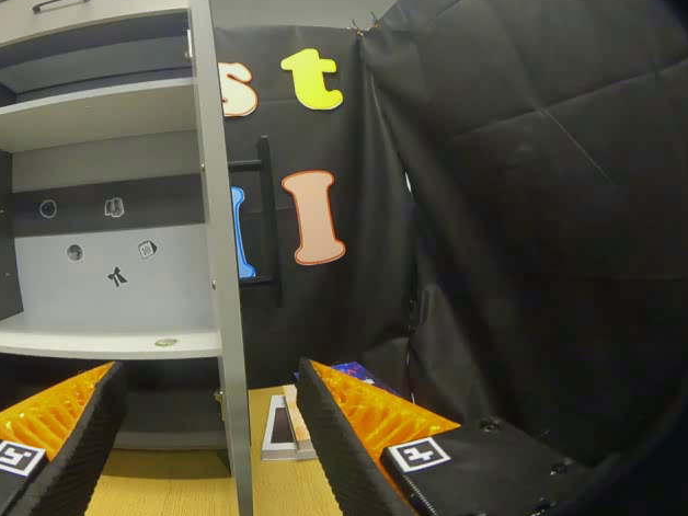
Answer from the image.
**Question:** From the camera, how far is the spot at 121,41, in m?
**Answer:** roughly 0.420 metres

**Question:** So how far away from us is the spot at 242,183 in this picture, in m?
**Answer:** roughly 0.989 metres

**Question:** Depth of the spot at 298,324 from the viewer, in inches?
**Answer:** roughly 43.3 inches

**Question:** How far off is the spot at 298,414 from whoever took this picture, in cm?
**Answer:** roughly 73.1 centimetres

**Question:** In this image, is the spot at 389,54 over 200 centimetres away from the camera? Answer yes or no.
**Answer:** no

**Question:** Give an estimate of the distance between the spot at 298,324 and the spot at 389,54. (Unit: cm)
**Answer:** roughly 103.8 centimetres

